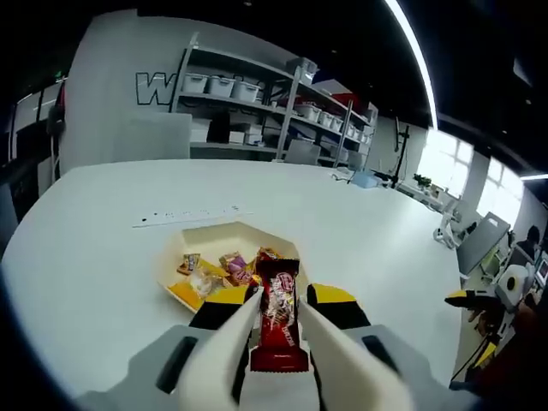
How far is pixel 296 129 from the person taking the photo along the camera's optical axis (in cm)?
318.7

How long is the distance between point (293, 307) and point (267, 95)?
2986 mm

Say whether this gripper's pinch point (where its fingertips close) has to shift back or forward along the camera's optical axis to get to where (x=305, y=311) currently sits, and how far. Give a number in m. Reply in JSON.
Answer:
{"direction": "back", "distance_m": 0.043}

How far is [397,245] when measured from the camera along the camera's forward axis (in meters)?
0.437

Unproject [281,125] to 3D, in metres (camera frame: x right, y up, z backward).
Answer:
(0.050, 1.345, -2.822)

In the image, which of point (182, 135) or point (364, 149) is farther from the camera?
point (364, 149)

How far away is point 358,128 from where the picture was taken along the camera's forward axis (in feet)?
12.593

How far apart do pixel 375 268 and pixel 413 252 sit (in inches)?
8.61

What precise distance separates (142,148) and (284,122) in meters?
1.891

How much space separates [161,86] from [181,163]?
5.700ft

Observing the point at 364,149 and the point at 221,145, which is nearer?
the point at 221,145

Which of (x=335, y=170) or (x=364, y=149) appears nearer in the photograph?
(x=335, y=170)

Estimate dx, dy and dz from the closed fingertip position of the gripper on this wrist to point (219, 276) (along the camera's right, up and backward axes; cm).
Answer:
(-6.9, -3.6, -7.8)

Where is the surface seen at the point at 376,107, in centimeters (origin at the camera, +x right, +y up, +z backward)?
(275.5, 276.5, -398.9)

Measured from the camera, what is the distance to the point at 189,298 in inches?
6.54

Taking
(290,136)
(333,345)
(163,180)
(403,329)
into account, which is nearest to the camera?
(333,345)

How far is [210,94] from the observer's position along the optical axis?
152.2 centimetres

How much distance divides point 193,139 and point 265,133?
4.061ft

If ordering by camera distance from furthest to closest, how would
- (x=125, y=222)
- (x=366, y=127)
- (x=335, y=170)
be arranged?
(x=366, y=127) → (x=335, y=170) → (x=125, y=222)

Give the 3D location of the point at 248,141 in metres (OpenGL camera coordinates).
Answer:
(-0.401, 0.872, -2.332)

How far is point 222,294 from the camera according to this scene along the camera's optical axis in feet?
0.287

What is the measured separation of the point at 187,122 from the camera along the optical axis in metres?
0.805

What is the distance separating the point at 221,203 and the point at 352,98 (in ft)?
14.588

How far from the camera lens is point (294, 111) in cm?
250.1

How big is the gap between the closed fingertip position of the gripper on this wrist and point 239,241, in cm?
20.0

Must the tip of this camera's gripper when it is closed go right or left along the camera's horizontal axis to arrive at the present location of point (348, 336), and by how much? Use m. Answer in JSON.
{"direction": "right", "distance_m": 0.029}

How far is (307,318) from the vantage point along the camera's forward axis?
3.04 inches
